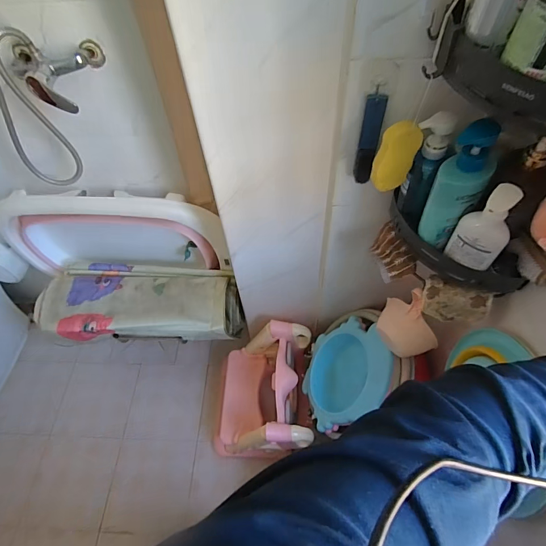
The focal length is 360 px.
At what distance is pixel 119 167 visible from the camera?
1043 mm

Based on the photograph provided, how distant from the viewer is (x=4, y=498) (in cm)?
132.0

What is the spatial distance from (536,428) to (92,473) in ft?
5.197

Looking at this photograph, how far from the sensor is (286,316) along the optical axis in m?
1.195

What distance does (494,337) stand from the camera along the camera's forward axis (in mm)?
655

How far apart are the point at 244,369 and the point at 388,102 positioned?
1.022 meters

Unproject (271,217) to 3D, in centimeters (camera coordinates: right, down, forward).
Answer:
(-0.3, -13.2, 85.3)

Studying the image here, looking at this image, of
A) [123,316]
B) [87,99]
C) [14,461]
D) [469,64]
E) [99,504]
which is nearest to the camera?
[469,64]

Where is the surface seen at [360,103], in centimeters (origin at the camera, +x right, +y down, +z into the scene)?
(13.9, -27.0, 56.9)

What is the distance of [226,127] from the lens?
0.649 metres

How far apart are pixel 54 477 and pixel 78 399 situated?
0.288 metres

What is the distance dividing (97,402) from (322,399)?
0.981m

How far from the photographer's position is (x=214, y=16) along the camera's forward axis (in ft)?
1.638

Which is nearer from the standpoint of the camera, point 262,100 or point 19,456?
point 262,100

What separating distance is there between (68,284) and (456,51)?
1304mm

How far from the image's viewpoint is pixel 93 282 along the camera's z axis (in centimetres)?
124.0

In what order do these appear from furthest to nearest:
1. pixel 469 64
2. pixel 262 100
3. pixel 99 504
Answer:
pixel 99 504, pixel 262 100, pixel 469 64

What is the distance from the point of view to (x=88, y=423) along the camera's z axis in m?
1.460

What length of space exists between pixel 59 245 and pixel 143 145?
61.9 cm

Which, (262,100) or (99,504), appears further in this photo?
(99,504)

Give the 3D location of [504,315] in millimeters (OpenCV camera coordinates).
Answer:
(446, 81, 685)

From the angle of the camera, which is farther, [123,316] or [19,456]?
[19,456]

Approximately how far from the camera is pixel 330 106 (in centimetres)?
59.6
